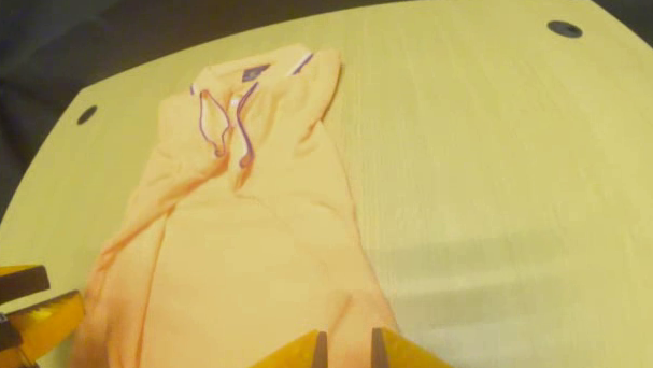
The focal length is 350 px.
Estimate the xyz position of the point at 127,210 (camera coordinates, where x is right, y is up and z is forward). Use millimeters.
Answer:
(-212, -31, 322)

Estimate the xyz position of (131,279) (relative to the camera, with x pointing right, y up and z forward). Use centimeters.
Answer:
(-17.8, -9.7, 26.6)

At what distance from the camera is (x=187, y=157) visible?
1.179ft

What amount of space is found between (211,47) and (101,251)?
0.464m

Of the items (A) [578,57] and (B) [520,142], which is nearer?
(B) [520,142]

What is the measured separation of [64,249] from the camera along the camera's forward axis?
13.08 inches

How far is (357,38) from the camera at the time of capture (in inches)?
17.97

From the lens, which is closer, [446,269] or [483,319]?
[483,319]

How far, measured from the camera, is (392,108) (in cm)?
33.7

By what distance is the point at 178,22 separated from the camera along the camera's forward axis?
0.544m

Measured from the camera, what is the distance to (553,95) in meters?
0.289

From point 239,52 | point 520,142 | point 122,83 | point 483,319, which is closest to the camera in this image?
point 483,319

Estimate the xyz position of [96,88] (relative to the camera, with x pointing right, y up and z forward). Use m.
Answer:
(-0.549, 0.254, 0.654)

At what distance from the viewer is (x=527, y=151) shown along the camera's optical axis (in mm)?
258

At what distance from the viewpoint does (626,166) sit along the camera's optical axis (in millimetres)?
216

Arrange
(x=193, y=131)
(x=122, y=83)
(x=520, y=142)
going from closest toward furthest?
(x=520, y=142)
(x=193, y=131)
(x=122, y=83)

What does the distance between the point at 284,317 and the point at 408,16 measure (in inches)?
19.66

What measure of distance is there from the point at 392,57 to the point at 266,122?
0.606 feet

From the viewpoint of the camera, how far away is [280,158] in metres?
0.320

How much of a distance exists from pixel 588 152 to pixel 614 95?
0.389 ft

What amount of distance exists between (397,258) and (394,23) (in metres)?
0.413

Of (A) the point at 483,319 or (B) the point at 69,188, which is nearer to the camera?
(A) the point at 483,319

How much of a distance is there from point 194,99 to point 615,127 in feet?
1.670
